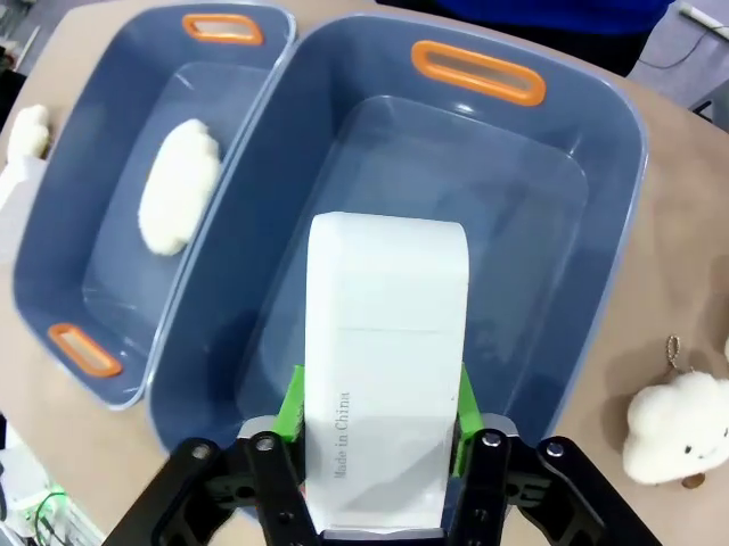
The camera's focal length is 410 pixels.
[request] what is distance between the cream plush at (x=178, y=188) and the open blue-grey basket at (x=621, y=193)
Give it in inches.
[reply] 11.1
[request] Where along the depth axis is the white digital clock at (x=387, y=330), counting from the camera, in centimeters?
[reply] 11.3
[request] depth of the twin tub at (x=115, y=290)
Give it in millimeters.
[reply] 334
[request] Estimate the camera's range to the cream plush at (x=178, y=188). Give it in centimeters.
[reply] 27.5
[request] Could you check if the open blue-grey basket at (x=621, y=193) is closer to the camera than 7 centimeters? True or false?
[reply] False.
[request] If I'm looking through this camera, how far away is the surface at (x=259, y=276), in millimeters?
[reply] 274
